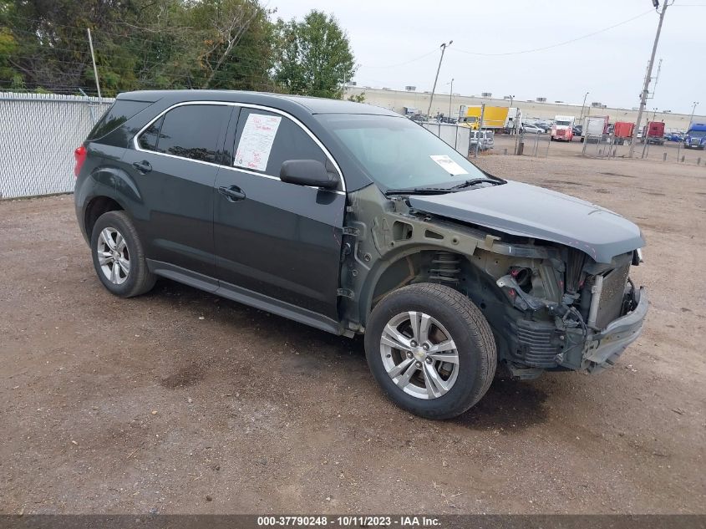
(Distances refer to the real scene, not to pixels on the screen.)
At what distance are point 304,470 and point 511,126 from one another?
64.4 m

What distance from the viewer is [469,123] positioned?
128ft

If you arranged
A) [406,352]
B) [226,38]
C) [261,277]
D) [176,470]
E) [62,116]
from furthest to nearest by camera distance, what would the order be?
[226,38] > [62,116] > [261,277] > [406,352] > [176,470]

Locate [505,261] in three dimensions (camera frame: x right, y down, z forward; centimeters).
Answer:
(90, -2, 350)

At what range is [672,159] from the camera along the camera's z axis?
38094 mm

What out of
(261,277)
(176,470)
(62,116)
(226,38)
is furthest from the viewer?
(226,38)

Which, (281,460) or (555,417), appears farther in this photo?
(555,417)

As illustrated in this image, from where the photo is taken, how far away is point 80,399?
374 centimetres

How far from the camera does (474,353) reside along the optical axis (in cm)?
341

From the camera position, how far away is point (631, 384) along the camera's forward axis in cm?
443

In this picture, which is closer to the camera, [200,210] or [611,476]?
[611,476]

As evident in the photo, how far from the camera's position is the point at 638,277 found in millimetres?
7238

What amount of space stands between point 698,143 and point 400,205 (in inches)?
2448

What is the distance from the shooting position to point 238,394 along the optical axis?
392cm

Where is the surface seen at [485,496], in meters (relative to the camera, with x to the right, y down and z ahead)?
(0.68, 1.19, 3.02)

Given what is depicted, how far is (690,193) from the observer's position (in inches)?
661

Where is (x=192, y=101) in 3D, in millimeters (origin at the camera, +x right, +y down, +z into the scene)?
(-1332, -1353, 4898)

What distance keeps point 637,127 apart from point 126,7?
103ft

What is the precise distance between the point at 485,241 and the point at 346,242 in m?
0.97

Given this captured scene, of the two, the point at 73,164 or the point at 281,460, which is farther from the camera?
the point at 73,164

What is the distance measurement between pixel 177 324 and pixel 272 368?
119cm

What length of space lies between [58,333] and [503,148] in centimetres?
3689

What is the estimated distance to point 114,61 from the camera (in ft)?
62.5
